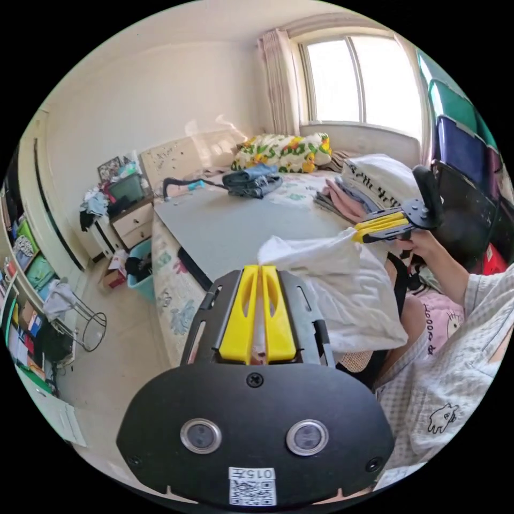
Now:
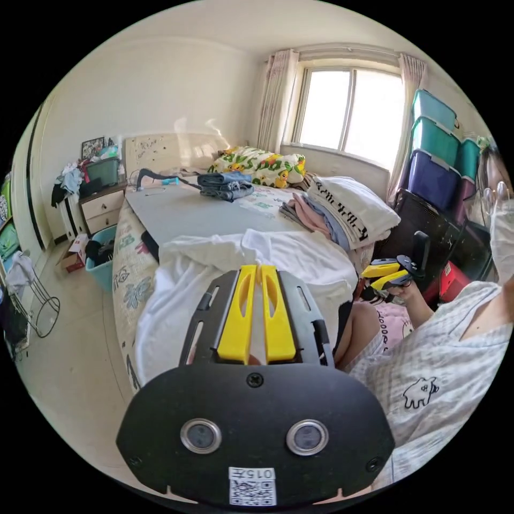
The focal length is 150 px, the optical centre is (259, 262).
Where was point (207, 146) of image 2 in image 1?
[224, 142]
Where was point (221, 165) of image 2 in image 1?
[243, 158]
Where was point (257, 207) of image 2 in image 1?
[289, 200]
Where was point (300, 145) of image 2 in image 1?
[319, 122]
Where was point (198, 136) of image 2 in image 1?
[212, 134]
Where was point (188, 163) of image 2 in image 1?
[209, 163]
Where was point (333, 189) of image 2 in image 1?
[370, 172]
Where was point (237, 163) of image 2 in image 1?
[259, 154]
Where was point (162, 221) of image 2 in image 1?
[195, 234]
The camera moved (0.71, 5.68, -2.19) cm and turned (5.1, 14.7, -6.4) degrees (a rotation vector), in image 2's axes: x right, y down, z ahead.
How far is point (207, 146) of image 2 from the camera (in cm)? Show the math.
Match in image 1: (224, 142)
Lens distortion: too large to triangulate
Depth by eye ~ 174.5 cm
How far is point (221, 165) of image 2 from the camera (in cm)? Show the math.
Match in image 1: (243, 158)
Lens distortion: too large to triangulate
Depth by eye ~ 145.3 cm
